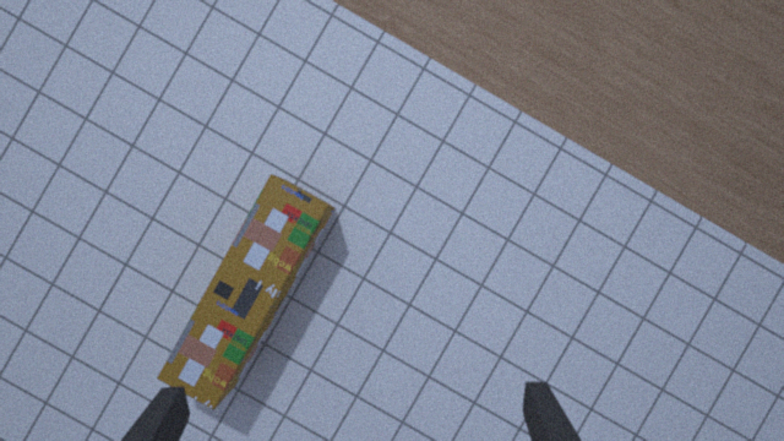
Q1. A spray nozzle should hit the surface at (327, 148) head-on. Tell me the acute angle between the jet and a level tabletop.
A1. 90 deg

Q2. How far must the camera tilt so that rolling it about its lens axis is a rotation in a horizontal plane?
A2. 1 deg

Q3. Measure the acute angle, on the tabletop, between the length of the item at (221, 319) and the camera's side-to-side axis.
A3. 61 deg

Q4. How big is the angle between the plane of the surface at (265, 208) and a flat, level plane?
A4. 0 deg

